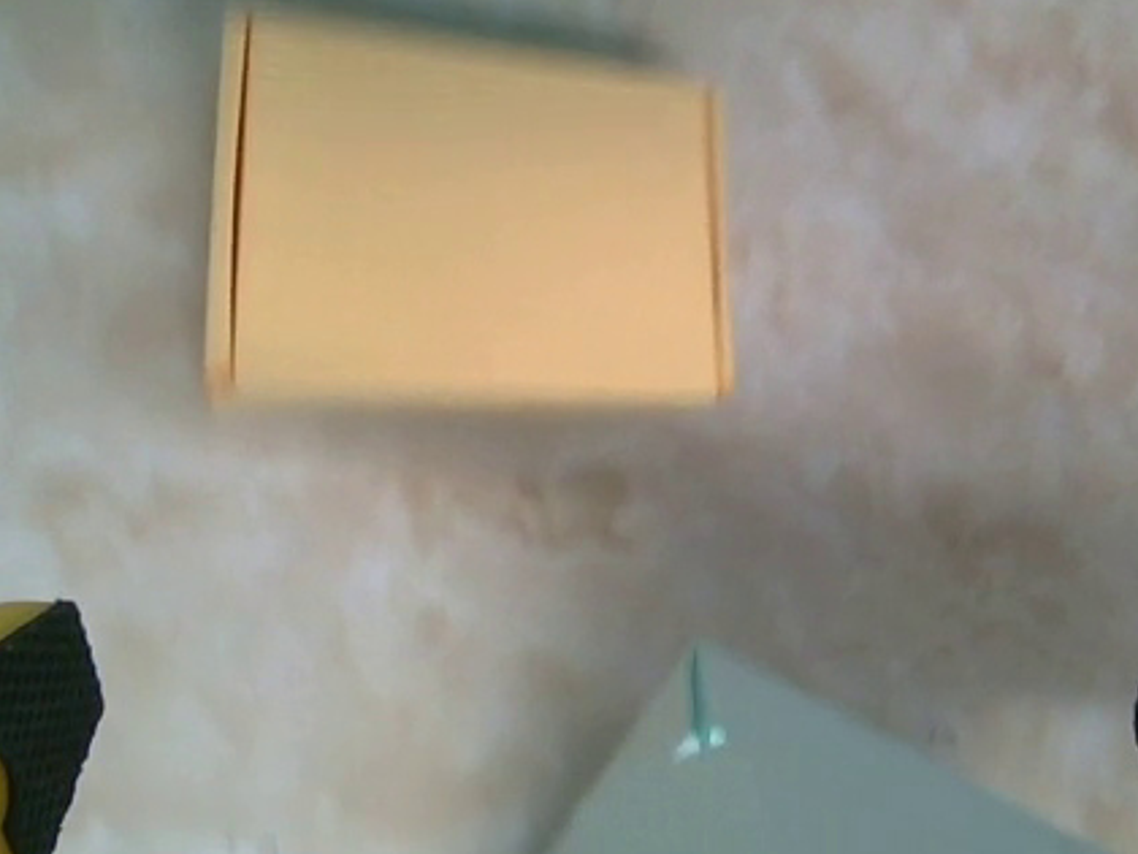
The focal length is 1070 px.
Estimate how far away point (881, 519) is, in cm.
38.9
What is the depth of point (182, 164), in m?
0.314
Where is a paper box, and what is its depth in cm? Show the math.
Location: (470, 212)
Opposite edges: (213, 199), (722, 205)
Apparent span = sqrt((722 - 213)**2 + (205 - 199)**2) = 509 px
Physical span ~ 15.1 cm
Depth = focal length * physical span / apparent span = 1070 * 15.1 / 509 = 31.7 cm
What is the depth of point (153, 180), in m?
0.310
